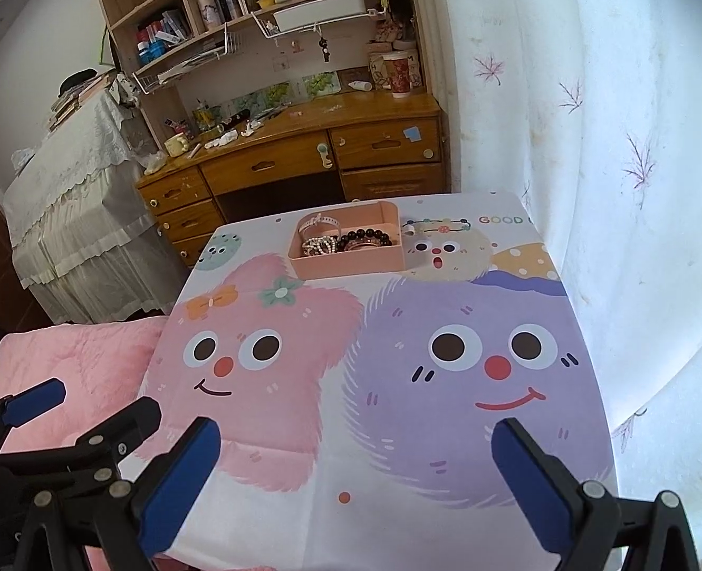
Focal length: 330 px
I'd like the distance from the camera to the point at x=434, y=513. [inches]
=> 10 in
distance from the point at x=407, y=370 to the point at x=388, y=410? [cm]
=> 6 cm
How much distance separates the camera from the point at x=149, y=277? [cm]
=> 132 cm
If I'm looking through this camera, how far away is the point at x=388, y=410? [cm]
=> 34 cm
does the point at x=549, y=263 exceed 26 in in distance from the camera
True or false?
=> false
